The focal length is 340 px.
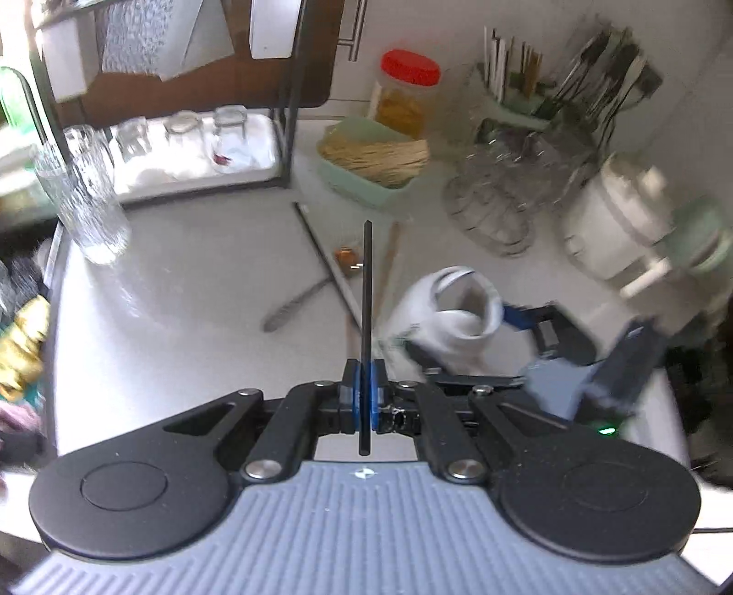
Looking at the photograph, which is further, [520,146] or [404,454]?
[520,146]

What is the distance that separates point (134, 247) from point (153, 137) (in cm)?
15.9

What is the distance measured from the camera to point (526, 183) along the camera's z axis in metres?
0.505

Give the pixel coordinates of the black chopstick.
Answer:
(366, 293)

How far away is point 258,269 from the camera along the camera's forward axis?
1.284 ft

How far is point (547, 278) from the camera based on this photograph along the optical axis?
0.507 m

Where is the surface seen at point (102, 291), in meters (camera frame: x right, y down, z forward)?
(-0.316, 0.003, 0.325)

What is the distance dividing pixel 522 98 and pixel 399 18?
258mm

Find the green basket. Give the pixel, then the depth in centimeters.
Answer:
(366, 182), 41.6 centimeters

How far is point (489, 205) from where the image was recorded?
54.7cm

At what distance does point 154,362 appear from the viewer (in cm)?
30.8

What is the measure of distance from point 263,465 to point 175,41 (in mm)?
374

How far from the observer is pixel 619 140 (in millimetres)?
759

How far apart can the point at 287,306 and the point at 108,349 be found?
0.218 meters

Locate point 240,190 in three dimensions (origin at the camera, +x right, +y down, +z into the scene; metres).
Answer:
(-0.173, -0.136, 0.440)

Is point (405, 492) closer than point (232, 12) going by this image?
Yes

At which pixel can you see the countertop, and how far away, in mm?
(183, 293), 353 mm

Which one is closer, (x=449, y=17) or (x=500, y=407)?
(x=500, y=407)

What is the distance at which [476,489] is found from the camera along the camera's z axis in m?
0.051

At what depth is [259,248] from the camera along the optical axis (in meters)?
0.406
